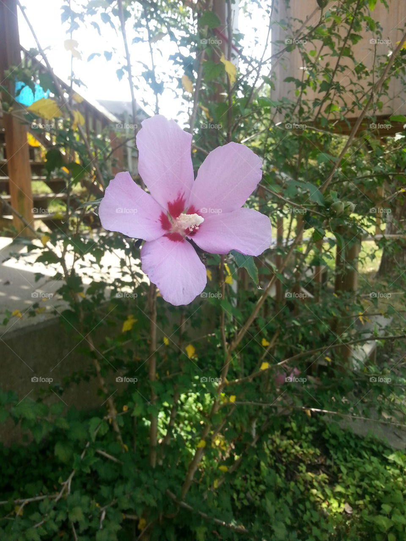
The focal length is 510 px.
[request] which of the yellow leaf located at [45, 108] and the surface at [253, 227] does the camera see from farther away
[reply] The yellow leaf located at [45, 108] is deeper.
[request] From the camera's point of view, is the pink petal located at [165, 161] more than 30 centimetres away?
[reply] nope
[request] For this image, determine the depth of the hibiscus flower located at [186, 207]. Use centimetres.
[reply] It's 26.8 centimetres away.
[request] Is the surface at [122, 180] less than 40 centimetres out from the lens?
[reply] yep
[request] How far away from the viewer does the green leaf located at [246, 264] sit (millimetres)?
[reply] Estimated at 273 millimetres.
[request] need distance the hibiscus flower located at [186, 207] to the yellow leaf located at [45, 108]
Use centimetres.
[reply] roughly 27.5 centimetres
